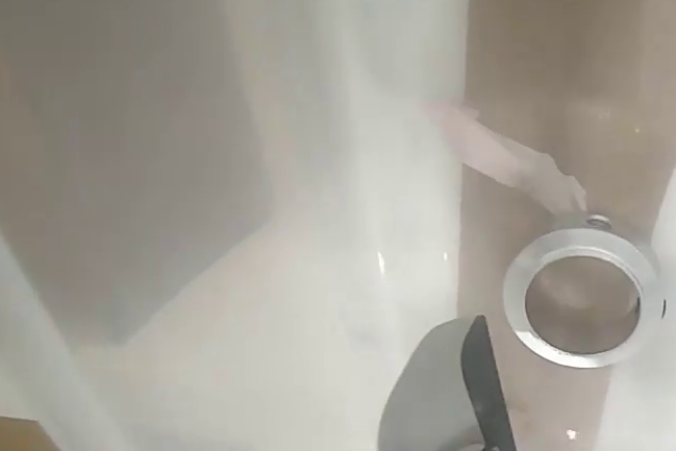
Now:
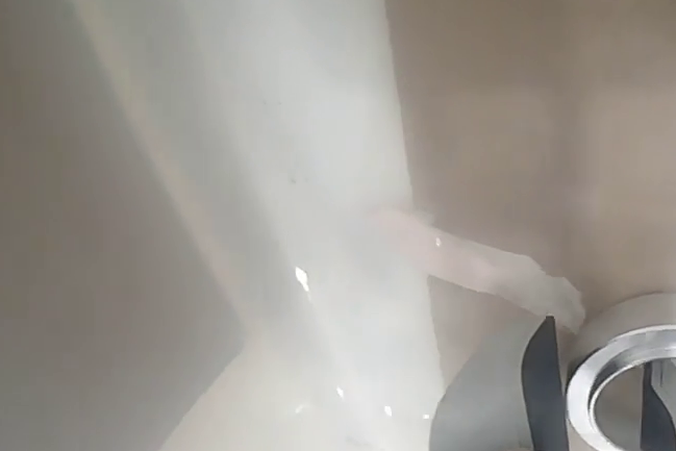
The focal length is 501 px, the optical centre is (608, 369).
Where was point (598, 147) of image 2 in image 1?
[612, 67]
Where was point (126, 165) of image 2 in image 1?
[232, 40]
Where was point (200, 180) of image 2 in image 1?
[290, 62]
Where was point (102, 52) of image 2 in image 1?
out of view
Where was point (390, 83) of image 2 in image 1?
out of view
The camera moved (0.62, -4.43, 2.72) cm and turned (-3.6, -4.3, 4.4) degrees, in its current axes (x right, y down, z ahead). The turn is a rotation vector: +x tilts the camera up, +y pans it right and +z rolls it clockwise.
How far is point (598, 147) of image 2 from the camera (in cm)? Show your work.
Same point in image 1: (612, 67)
Lens distortion: small
Corrected for the turn = (612, 67) rotated by (3.6, 4.3, -4.4) degrees = (625, 21)
Parallax in y = 21 - 147 = -126 px
Pixels from centre = 21 - 369 = -348 px
Depth = (focal length × move down - pixels from centre × move ahead) / parallax = (501 × (-4.43) - (-348) × 2.72) / (-126) = (-2219.43 - (-946.56)) / (-126) = -1272.87 / (-126) = 10.1 cm
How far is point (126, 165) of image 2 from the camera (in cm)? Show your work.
Same point in image 1: (232, 40)
Lens distortion: too large to triangulate
Estimated depth ≈ 10.0 cm
